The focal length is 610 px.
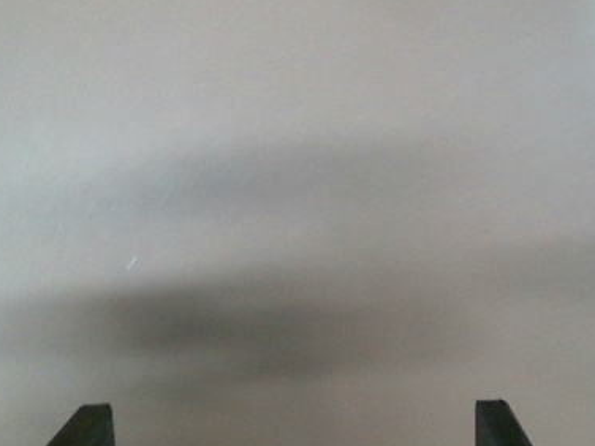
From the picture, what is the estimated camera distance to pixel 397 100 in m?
0.285

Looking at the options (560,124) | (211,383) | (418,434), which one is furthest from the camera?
(211,383)

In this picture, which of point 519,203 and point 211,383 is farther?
point 211,383

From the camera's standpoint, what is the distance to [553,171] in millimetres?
270

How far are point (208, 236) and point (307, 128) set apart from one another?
0.077 metres

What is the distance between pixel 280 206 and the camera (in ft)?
1.015

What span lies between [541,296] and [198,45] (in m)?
0.207

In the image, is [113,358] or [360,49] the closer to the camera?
[360,49]

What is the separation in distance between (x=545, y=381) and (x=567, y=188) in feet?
0.303

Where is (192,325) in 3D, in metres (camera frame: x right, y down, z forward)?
(-0.055, 0.054, 0.333)

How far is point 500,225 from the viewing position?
281 millimetres

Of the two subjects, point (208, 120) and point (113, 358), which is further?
point (113, 358)

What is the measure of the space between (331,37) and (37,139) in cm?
17.3

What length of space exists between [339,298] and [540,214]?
0.105 meters

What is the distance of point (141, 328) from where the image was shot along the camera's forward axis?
0.341 m

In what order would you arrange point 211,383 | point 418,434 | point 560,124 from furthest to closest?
point 211,383, point 418,434, point 560,124

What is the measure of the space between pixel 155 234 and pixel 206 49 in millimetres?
101

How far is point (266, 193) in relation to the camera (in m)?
0.310

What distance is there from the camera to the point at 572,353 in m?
0.281

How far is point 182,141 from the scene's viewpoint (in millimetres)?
318

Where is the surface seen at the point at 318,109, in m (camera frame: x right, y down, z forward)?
(0.011, -0.055, 0.296)

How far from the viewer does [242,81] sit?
0.998ft

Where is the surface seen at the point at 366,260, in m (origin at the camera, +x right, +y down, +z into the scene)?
(0.034, 0.018, 0.301)
